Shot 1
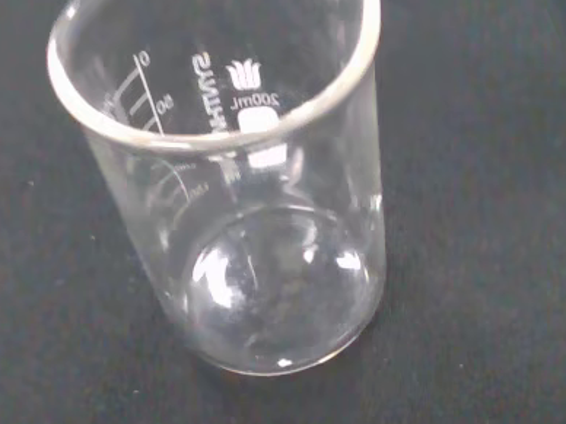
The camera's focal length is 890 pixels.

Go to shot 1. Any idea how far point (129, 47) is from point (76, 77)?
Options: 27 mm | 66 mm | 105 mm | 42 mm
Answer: 27 mm
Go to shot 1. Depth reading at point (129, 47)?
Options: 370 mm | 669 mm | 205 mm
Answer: 205 mm
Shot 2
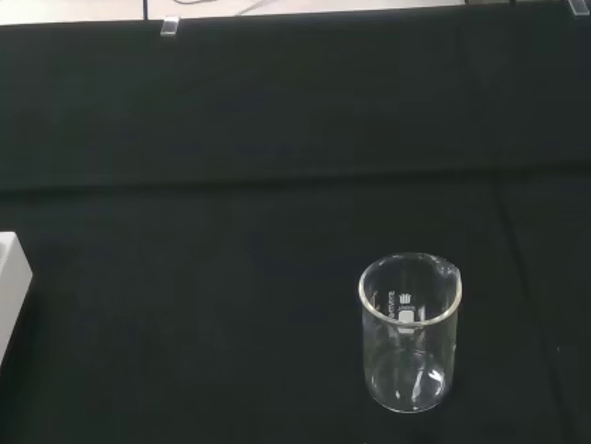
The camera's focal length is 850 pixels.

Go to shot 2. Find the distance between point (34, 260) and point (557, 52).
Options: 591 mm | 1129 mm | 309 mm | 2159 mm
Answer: 591 mm
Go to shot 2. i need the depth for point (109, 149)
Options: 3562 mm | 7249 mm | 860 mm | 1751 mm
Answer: 860 mm
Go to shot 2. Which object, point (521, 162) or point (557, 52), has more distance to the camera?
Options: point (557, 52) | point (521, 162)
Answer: point (557, 52)
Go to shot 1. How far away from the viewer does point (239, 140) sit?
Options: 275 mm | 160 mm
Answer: 160 mm
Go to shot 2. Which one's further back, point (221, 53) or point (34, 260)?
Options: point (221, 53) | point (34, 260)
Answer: point (221, 53)
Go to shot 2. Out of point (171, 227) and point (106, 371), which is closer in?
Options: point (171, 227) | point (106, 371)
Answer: point (106, 371)
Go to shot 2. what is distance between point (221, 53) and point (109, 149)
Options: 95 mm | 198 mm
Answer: 198 mm
